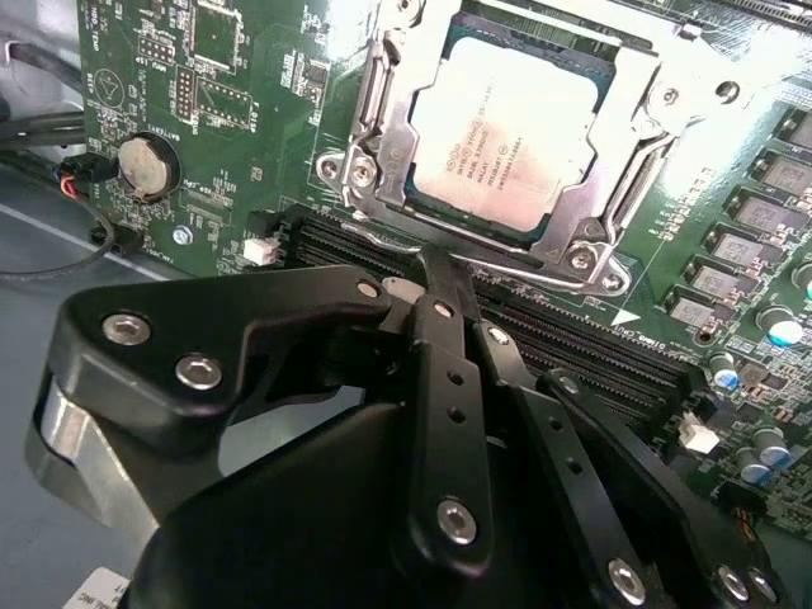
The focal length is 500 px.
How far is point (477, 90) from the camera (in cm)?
13.2
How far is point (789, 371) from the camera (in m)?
0.149
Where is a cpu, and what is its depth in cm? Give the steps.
Pixel: (504, 132)
Edges: (416, 104), (585, 165)
Span in pixels = sqrt((585 - 416)^2 + (165 - 104)^2) = 180 px
Physical span ≈ 4.9 cm
Distance from the camera = focal length * physical span / span in pixels = 500 * 4.9 / 180 = 13.6 cm
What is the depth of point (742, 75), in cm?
11.9
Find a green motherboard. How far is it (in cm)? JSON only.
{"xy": [230, 141], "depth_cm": 16.9}
